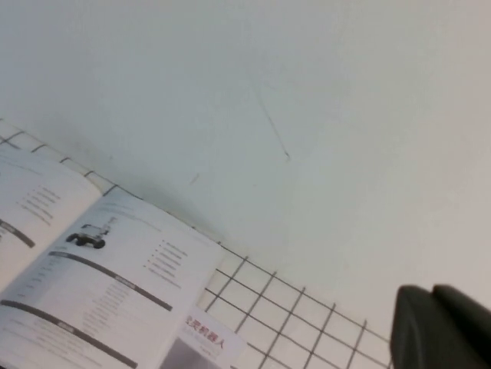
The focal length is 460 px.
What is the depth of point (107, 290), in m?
0.572
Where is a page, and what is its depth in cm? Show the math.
Location: (97, 304)
Opposite edges: (36, 262), (174, 340)
Size in pixels = sqrt((174 - 36)^2 + (340 - 262)^2) = 159 px
True size: about 20.3 cm
Depth = focal length * true size / size in pixels = 460 * 20.3 / 159 = 58.7 cm
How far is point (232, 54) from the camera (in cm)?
53.8
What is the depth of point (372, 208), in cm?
56.3
